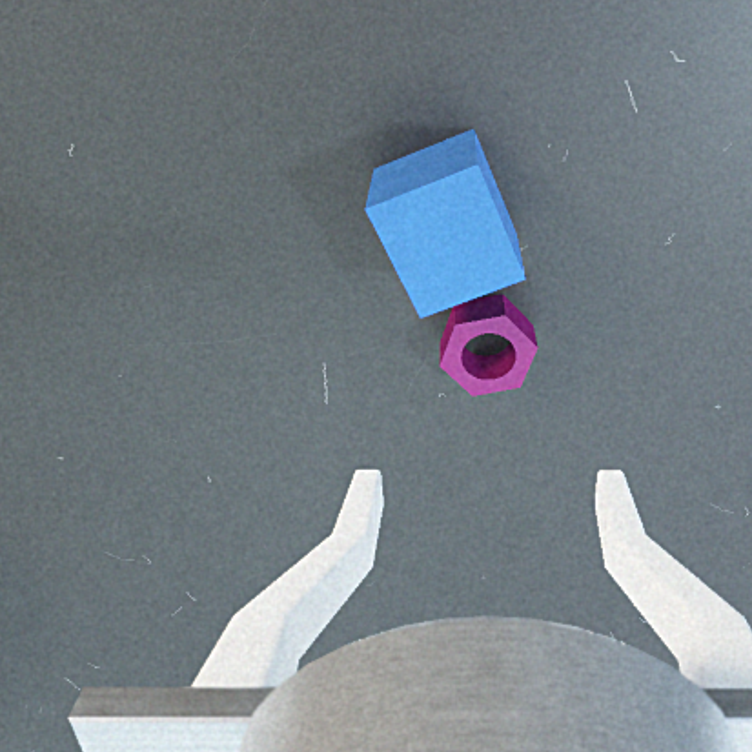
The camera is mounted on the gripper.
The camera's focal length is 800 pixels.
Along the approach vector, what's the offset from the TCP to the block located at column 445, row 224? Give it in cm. around 9.4 centimetres
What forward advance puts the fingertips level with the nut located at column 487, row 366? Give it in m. around 0.123 metres
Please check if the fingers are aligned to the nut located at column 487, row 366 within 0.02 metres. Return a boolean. false
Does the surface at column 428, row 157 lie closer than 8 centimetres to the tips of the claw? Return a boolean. false
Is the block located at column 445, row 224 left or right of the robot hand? left
